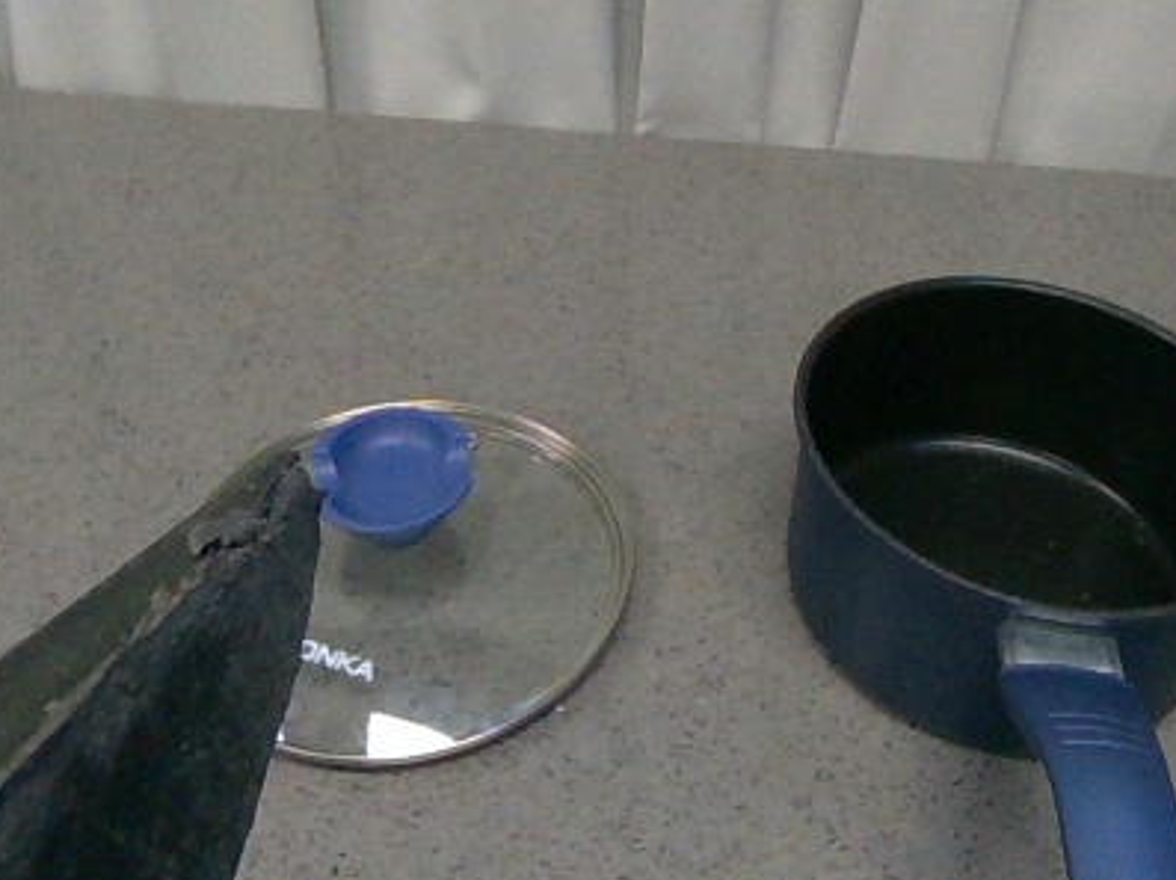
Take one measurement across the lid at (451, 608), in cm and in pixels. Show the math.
True span ≈ 12.0 cm
Opposite edges: (427, 402), (467, 746)
Span in the image = √((467 − 427)² + (746 − 402)²) = 346 px
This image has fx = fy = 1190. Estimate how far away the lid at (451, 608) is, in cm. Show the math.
Depth = focal length × true span / span in the image = 1190 × 12.0 / 346 = 41.3 cm
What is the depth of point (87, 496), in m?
0.46
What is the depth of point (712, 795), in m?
0.37
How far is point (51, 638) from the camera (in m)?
0.07
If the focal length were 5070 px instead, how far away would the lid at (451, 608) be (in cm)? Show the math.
Depth = focal length × true span / span in the image = 5070 × 12.0 / 346 = 175.8 cm
